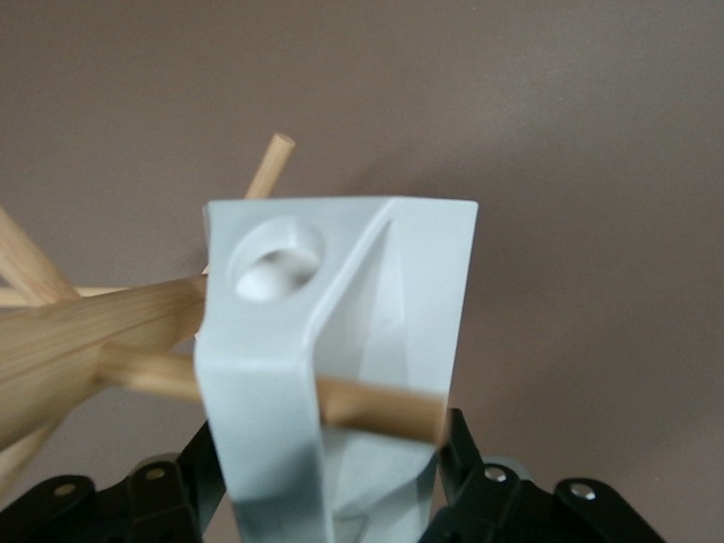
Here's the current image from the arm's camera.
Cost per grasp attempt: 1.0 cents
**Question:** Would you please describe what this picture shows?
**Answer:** A pale, angular object with a round recess hangs on a peg of a light wooden stand, with black gripper parts at the bottom and a plain brownish surface behind.

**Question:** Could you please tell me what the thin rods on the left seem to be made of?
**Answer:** Light-coloured wood

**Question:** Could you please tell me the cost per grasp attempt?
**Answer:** 1.0 cents

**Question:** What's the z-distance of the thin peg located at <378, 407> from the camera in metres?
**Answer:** Roughly 0.106 m from the viewpoint.

